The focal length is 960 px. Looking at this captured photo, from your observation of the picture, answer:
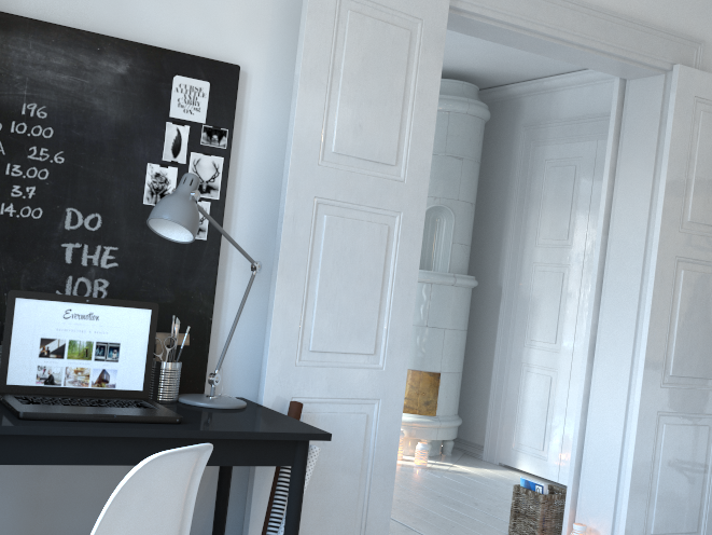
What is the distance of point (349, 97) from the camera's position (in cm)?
347

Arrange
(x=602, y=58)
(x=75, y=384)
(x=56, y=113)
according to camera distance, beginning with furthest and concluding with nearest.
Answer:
(x=602, y=58), (x=56, y=113), (x=75, y=384)

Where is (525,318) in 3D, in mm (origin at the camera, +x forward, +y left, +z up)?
(6881, -1211, -368)

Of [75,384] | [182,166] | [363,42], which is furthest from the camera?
[363,42]

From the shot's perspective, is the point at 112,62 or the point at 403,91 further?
the point at 403,91

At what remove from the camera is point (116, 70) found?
123 inches

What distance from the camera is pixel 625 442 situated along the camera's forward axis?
4.44 meters

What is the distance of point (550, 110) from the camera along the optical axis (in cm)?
697

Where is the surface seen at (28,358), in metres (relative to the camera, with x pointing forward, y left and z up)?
(2.70, 0.94, -0.26)

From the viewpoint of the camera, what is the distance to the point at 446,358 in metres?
6.87

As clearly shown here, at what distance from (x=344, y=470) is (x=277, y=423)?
2.64 ft

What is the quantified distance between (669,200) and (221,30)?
7.29ft

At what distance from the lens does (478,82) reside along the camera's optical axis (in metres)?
7.31

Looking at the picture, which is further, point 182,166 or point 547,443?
point 547,443

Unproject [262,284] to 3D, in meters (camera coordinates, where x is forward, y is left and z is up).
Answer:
(3.48, 0.34, -0.06)

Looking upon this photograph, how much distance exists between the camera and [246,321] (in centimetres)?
346

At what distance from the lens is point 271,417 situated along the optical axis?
293 centimetres

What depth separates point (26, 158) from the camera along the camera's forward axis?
2.99 m

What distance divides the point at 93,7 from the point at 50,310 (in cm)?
106

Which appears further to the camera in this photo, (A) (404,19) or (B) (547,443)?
(B) (547,443)

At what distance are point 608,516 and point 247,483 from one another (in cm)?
189

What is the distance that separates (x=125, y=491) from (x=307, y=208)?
5.44 feet

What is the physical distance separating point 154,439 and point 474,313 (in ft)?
16.9
